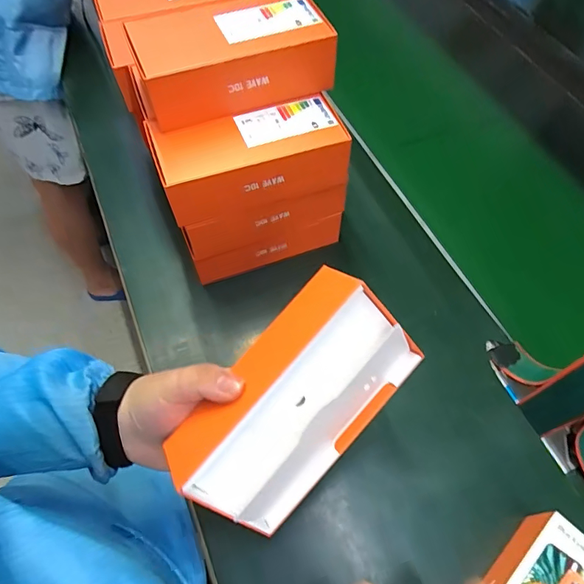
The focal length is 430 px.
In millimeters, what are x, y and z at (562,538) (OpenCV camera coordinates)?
(226, 206, 340)

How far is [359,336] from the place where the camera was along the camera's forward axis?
0.965ft

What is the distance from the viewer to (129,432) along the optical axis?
337 mm

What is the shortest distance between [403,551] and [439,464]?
0.09 metres

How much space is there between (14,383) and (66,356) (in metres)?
0.04

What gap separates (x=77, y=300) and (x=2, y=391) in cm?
142.9

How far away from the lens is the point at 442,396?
0.45m

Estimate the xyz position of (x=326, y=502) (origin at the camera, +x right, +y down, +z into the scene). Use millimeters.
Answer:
(34, 208, 412)

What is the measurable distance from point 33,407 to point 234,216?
0.844 ft

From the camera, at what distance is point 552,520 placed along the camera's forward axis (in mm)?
347

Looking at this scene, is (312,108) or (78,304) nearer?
(312,108)

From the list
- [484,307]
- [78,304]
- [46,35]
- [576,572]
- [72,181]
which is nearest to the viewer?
[576,572]

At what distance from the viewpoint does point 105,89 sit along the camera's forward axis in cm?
72.3

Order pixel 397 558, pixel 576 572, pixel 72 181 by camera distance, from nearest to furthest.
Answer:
pixel 576 572 < pixel 397 558 < pixel 72 181

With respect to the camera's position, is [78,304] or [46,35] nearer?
[46,35]

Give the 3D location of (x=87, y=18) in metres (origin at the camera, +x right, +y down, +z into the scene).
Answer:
(-0.369, -0.493, 0.831)

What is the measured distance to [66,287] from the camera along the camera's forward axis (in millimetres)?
1645

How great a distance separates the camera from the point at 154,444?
0.34 m

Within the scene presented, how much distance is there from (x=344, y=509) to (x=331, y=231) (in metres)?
0.32

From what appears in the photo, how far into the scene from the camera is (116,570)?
283mm

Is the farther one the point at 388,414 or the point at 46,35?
the point at 46,35

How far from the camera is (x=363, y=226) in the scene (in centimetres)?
60.2

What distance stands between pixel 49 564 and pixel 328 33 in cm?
49.2
